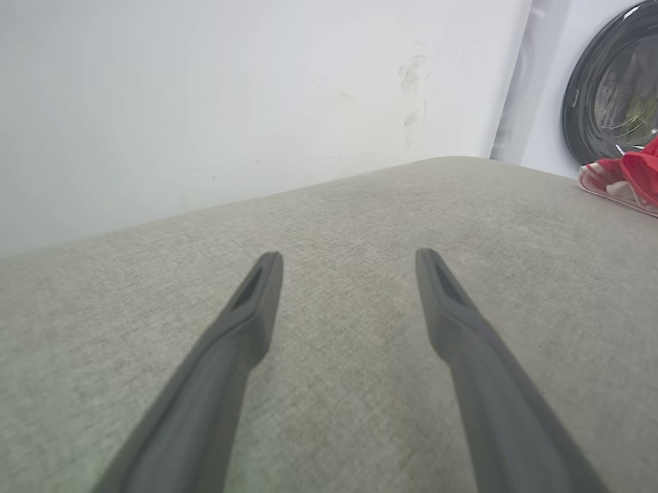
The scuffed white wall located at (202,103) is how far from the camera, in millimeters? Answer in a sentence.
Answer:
Relative to the camera, the scuffed white wall located at (202,103) sits at a depth of 410 millimeters.
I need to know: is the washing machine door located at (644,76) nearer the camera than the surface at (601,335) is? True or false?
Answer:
False
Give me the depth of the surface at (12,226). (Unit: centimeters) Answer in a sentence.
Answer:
The surface at (12,226) lies at roughly 34.3 centimeters from the camera.
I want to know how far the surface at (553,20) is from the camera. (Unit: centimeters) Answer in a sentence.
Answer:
The z-distance from the camera to the surface at (553,20) is 70.9 centimeters.
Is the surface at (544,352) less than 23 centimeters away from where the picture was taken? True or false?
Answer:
True
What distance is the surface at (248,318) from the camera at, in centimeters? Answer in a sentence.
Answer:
The camera sees the surface at (248,318) at a depth of 8.2 centimeters.
